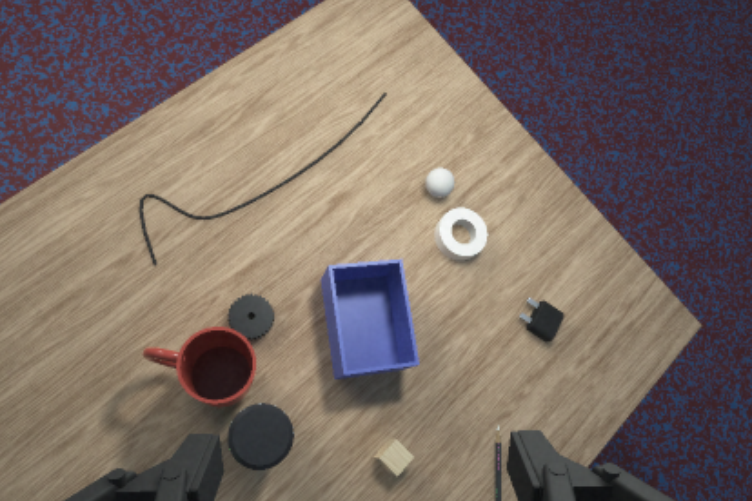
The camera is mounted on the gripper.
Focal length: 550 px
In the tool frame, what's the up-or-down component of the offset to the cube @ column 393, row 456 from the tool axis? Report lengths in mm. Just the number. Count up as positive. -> -258
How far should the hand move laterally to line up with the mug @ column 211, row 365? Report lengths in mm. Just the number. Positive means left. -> +160
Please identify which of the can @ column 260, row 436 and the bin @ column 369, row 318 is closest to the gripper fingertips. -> can
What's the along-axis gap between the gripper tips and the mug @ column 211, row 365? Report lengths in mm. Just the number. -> 361
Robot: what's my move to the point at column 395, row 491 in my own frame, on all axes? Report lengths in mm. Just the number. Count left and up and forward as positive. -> (-31, -305, +323)
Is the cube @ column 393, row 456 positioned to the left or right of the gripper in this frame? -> right
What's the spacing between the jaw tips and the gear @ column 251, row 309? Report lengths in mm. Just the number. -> 428
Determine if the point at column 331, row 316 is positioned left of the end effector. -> yes
